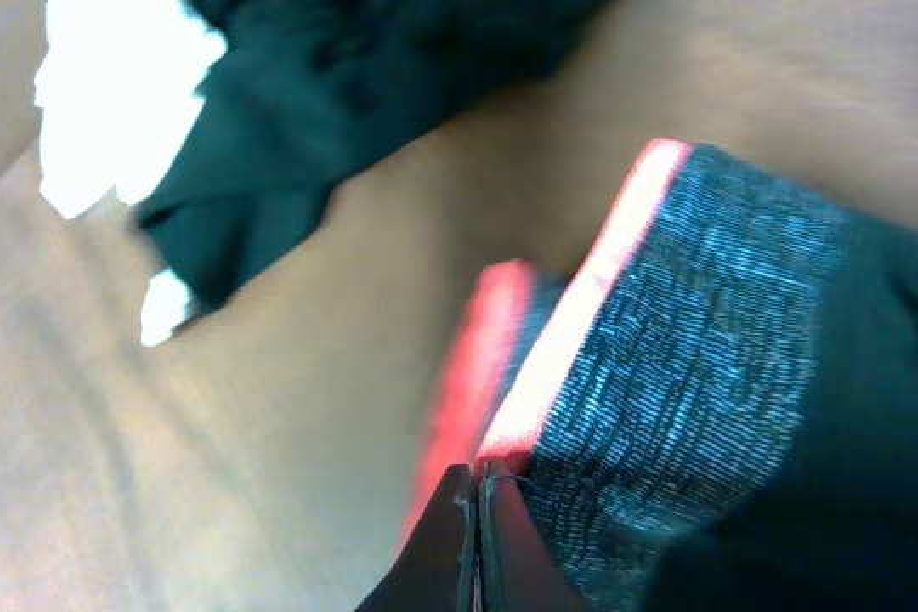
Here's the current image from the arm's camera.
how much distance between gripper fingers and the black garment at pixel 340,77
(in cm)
28.5 centimeters.
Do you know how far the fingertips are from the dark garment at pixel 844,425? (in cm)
14.8 centimeters.
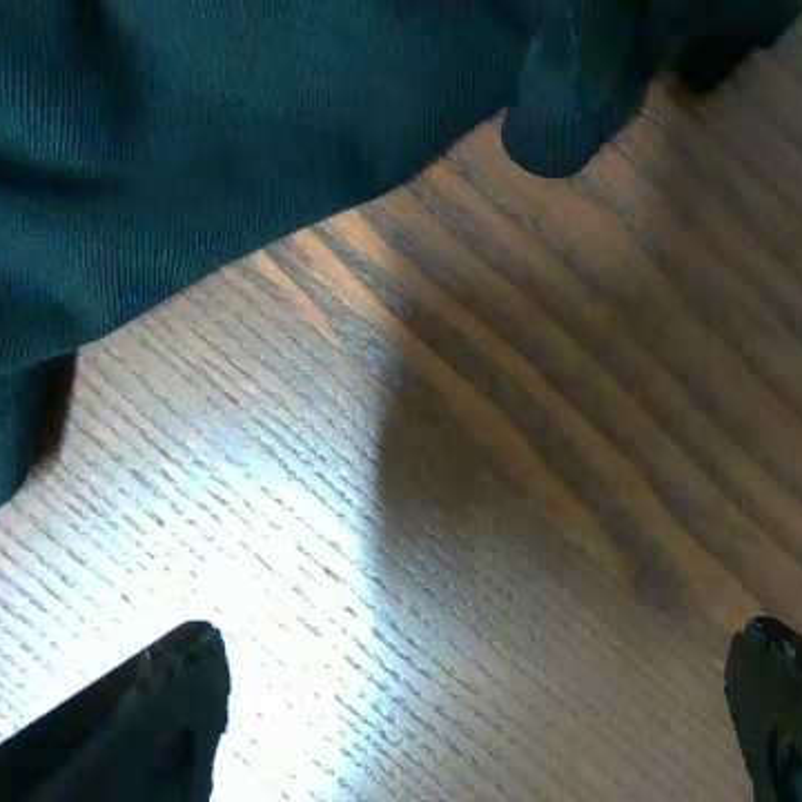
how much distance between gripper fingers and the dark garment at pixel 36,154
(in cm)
10.9 centimeters.
